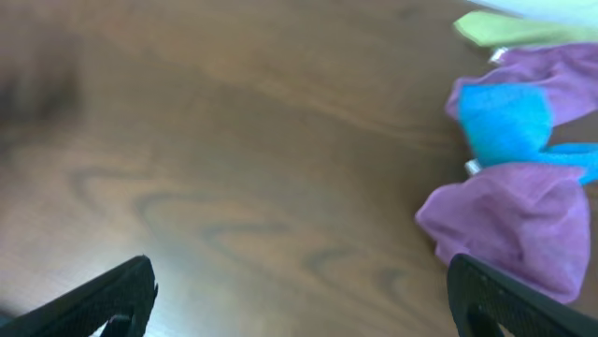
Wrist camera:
Forward gap along the gripper's pointing direction between gripper tips and the purple cloth located at x=507, y=218? No need to be exact. about 248 mm
Sideways distance, fingertips to the purple cloth located at x=507, y=218? No need to be exact. 265 mm right
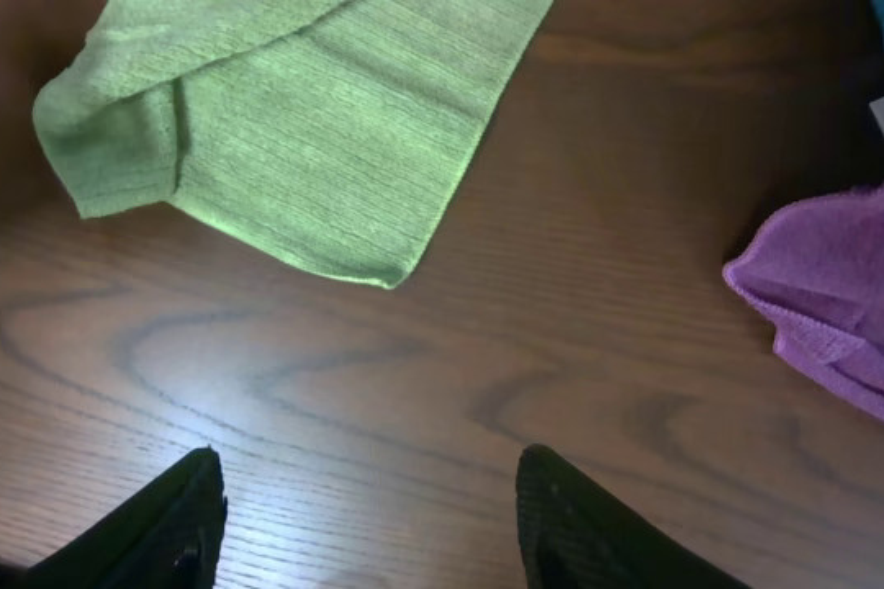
Forward gap along the gripper's pointing direction between gripper tips and the purple cloth located at x=811, y=275? No need to be exact. about 184 mm
Sideways distance, fingertips to the light green cloth located at x=287, y=115? No need to be exact. 49 mm left
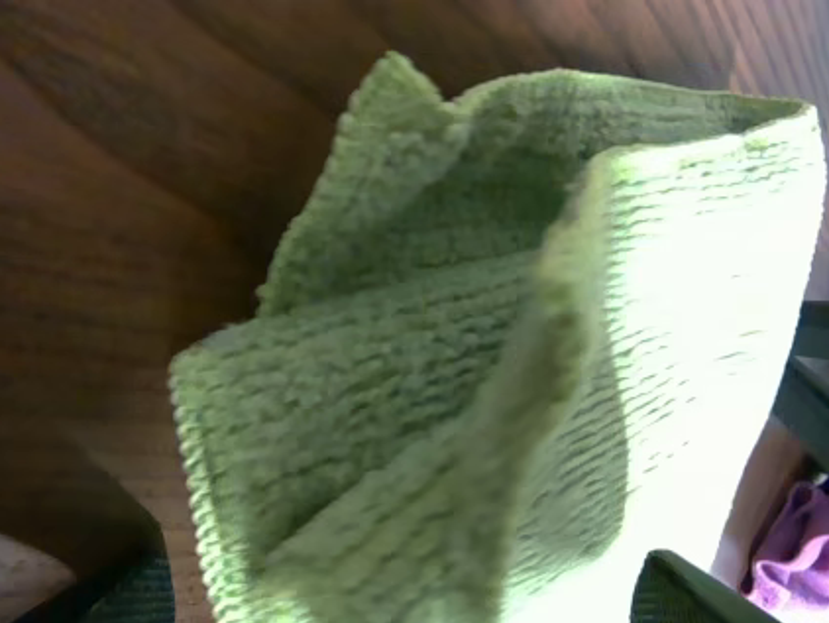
Forward gap along the gripper's pointing direction between gripper tips and the light green cloth located at x=472, y=419? No need to be exact. about 6 mm
Sideways distance, fingertips to the light green cloth located at x=472, y=419? No need to be exact. 12 mm right
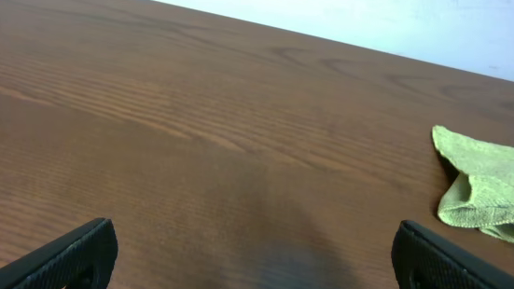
Forward gap along the gripper's pointing direction between gripper tips and the light green cloth located at x=495, y=199? No need to be exact. about 181 mm
Sideways distance, fingertips to the light green cloth located at x=495, y=199? No need to be exact. 258 mm right
